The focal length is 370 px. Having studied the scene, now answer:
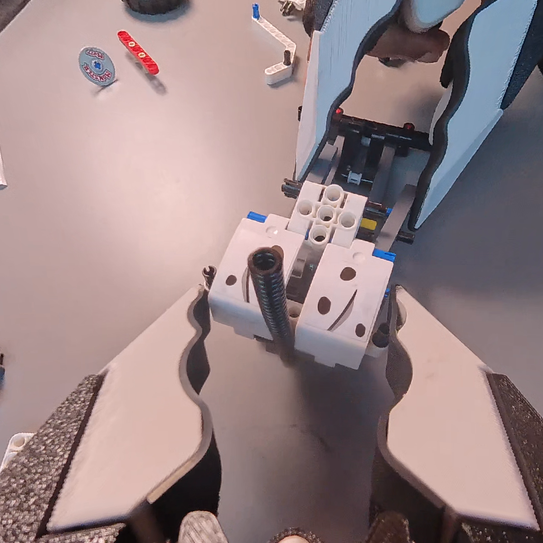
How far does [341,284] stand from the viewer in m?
0.123

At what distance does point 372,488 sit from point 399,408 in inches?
3.92

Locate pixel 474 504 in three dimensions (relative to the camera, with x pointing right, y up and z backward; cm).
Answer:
(3.5, -4.0, -5.4)

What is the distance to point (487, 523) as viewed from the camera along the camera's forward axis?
5.2cm

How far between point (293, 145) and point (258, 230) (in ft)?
0.495

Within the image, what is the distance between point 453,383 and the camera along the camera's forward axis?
82mm

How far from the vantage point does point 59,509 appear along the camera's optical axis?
0.060m

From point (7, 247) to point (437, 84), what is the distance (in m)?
0.317

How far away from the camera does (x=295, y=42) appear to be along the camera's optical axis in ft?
1.089

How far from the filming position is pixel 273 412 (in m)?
0.169

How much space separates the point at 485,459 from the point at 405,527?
0.076 ft

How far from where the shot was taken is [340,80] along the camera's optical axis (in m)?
0.182

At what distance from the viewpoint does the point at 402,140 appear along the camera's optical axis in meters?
0.227

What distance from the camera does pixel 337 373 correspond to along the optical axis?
0.178 metres

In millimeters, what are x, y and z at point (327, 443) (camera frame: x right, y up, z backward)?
(27, -82, -159)

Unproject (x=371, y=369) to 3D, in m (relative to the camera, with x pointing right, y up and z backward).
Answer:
(0.053, -0.051, -0.178)

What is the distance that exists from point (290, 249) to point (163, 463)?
83mm
